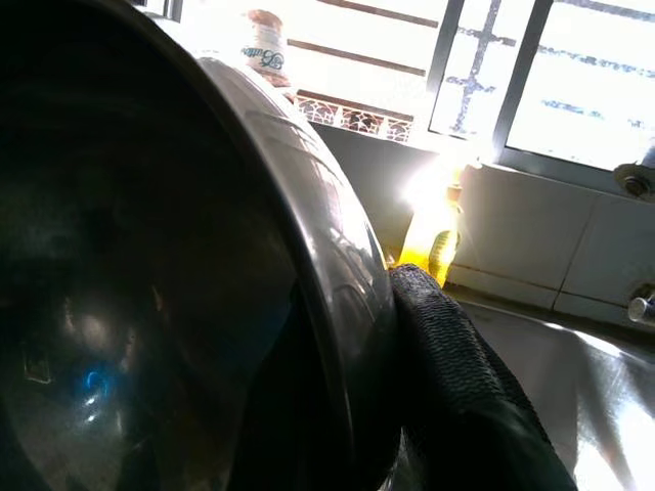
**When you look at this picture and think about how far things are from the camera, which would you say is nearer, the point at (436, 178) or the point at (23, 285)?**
point at (23, 285)

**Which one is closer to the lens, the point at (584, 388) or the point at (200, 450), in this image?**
point at (200, 450)

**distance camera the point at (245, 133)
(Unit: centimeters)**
5.9

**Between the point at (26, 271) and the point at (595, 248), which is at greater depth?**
point at (595, 248)

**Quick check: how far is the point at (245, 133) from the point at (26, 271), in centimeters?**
12.8

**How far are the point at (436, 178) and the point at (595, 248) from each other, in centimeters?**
26.4

